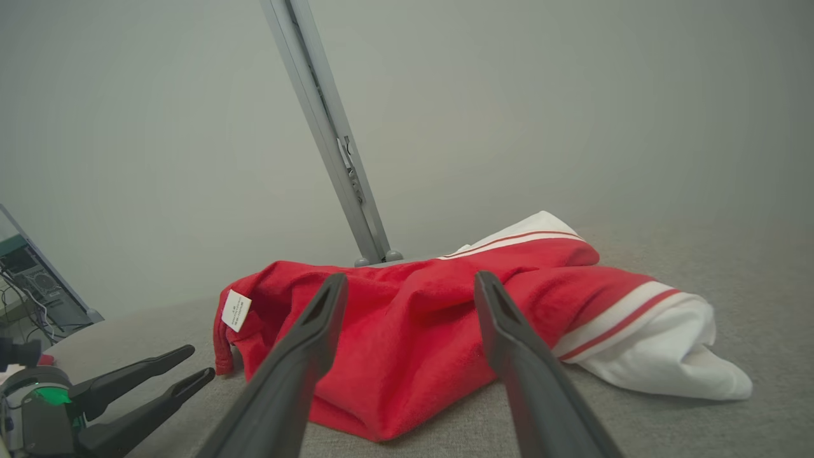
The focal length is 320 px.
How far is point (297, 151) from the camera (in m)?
0.624
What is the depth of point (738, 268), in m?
0.233
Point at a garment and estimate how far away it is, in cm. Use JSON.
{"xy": [419, 331], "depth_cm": 21.0}
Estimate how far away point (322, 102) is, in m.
0.589
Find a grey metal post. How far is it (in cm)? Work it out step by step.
Location: (331, 140)
Edges: (313, 136), (349, 122)
Size in the image = sqrt((349 - 313)^2 + (136 - 122)^2) = 39 px
Physical size ≈ 7.5 cm
Depth = focal length * physical size / size in the image = 320 * 7.5 / 39 = 61.5 cm
